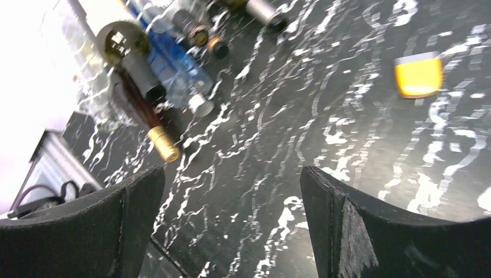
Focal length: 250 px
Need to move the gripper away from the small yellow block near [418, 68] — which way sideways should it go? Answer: Left.
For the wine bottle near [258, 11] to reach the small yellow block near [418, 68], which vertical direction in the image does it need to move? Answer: Down.
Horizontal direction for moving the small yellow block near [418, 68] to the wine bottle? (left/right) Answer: Left.
